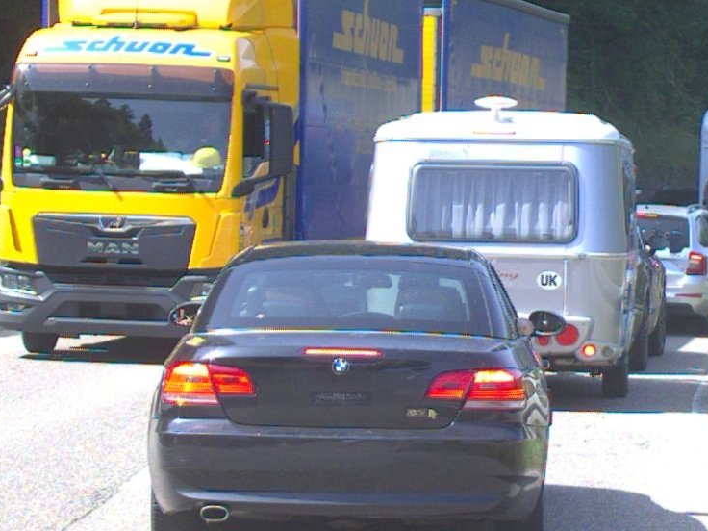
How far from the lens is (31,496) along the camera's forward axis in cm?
1694

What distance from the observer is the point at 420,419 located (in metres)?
13.6

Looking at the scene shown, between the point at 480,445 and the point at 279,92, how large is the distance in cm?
1628

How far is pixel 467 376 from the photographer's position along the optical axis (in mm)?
13705

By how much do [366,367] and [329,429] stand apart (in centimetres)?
32

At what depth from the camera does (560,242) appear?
24.1 m

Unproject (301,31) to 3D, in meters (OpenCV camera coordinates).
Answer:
(-0.50, -2.21, 31.27)

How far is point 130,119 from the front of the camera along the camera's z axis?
30.9m

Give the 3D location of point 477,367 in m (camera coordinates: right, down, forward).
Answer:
(0.51, 0.42, 13.72)

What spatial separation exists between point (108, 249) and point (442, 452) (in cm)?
1625

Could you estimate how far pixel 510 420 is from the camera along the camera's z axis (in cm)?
1363

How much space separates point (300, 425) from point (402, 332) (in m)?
0.64

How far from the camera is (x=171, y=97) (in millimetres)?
29585

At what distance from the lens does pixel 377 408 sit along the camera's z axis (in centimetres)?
1372

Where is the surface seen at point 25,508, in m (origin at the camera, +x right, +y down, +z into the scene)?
(-1.62, 1.19, 16.36)

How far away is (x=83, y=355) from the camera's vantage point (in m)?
29.7
